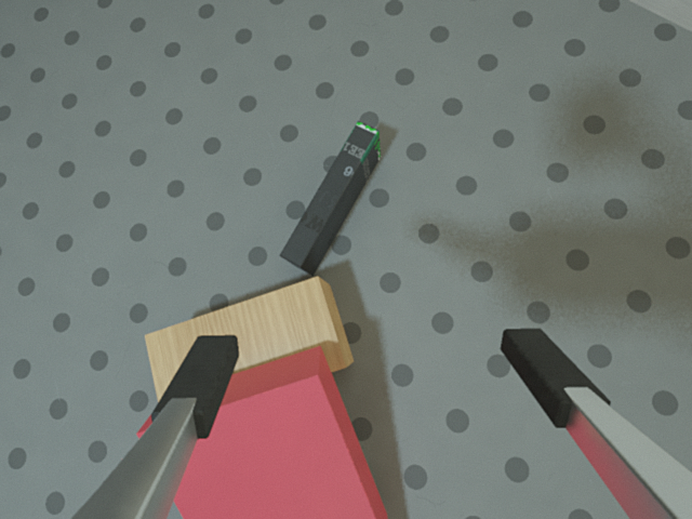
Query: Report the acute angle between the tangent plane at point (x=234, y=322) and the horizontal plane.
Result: 0°
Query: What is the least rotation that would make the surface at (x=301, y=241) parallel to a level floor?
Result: 0°
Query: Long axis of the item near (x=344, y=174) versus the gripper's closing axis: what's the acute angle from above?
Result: 59°
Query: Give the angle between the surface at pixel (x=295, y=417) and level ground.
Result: 25°
